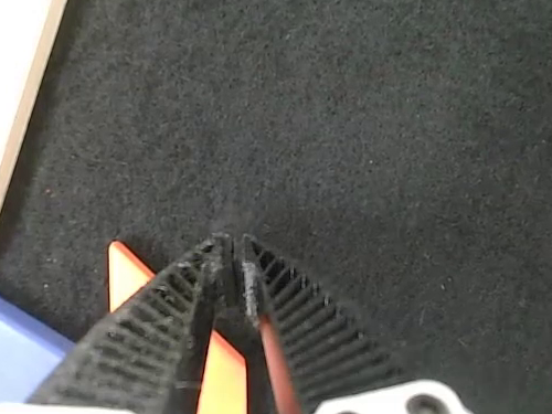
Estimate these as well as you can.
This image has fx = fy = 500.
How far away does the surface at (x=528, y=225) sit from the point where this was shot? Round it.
15 centimetres.
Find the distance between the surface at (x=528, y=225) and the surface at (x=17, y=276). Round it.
14 centimetres.
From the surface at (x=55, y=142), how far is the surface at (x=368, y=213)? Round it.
9 centimetres.
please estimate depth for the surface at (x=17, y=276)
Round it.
14 centimetres.
